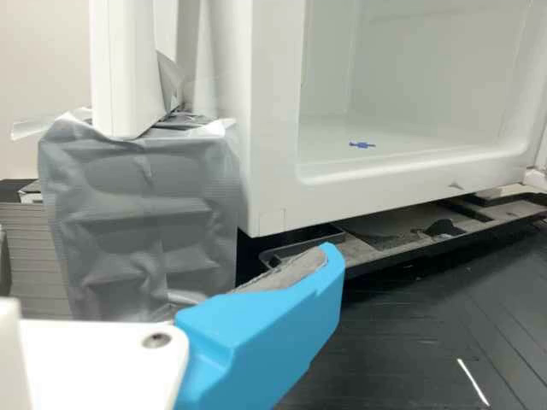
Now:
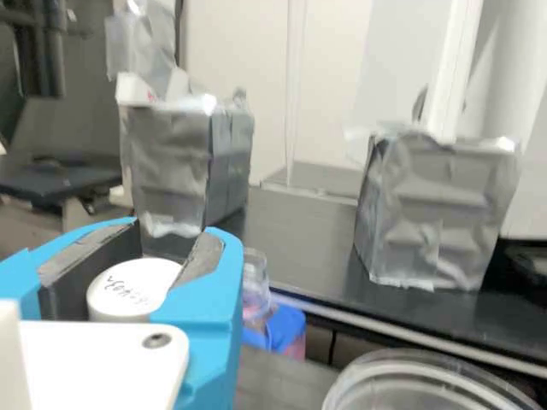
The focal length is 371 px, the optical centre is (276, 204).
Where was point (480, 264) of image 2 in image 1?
[226, 283]
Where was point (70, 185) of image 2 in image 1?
out of view
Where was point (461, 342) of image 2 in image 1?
out of view
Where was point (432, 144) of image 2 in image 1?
[103, 142]
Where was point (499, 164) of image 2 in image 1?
[207, 155]
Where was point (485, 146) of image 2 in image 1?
[183, 135]
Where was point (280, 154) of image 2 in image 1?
hidden
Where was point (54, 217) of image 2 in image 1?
out of view
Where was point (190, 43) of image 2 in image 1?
out of view
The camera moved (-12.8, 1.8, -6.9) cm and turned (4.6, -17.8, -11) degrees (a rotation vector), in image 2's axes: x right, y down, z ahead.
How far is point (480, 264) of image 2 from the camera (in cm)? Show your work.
In image 1: (226, 283)
Lens distortion: small
Without the rotation = (226, 283) rotated by (-4.6, 17.8, 11) degrees = (324, 315)
Shift in x = 324 - 480 = -156 px
Pixels from centre = 324 - 276 = 48 px
Depth = (focal length · move right - pixels from centre · move ahead) / shift = (371 · (-12.8) - 48 · (-6.9)) / (-156) = (-4748.8 - (-331.2)) / (-156) = -4417.6 / (-156) = 28.3 cm
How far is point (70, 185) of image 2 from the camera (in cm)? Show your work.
In image 1: out of view, so can't triangulate
Depth by eye ≈ 38.9 cm
